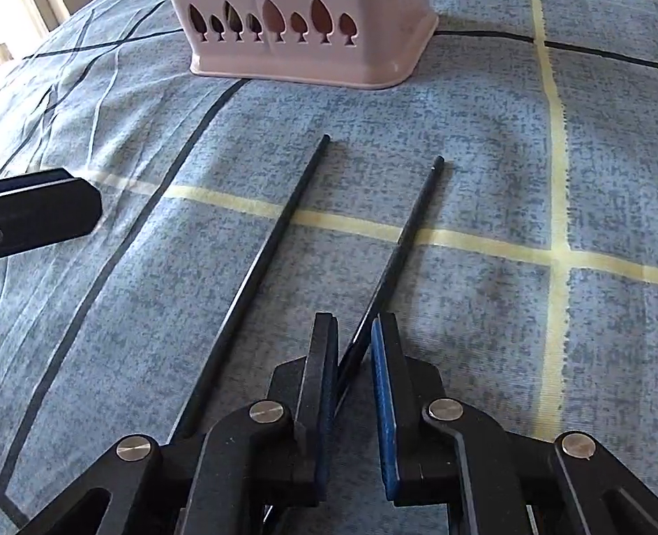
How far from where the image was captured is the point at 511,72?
193mm

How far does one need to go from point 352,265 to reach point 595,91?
15.7cm

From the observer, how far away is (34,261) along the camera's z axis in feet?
0.580

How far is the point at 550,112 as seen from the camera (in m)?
0.169

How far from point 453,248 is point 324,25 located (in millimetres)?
132

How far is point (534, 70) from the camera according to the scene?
19.0cm

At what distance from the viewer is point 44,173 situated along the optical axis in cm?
14.0

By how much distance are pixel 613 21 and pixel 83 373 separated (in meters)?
0.362

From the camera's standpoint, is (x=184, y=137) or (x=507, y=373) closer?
(x=507, y=373)

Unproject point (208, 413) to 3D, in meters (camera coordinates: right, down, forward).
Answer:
(-0.038, 0.047, 0.127)

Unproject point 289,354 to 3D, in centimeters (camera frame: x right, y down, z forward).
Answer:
(-1.2, 2.7, 13.3)

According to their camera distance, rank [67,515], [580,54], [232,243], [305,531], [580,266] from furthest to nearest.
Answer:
1. [580,54]
2. [232,243]
3. [580,266]
4. [305,531]
5. [67,515]

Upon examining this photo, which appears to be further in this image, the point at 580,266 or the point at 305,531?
the point at 580,266

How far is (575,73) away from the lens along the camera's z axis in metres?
0.186

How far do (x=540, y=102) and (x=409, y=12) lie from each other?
0.085 m

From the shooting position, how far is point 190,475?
7.1 cm

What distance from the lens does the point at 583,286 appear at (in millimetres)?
124

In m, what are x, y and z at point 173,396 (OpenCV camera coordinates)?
(-0.052, 0.043, 0.132)

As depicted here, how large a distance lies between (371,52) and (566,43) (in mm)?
125

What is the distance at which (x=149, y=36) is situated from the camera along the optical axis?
299 millimetres

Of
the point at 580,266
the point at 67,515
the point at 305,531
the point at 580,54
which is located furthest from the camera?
the point at 580,54

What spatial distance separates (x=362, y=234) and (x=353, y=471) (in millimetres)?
81

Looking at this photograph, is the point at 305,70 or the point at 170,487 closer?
the point at 170,487
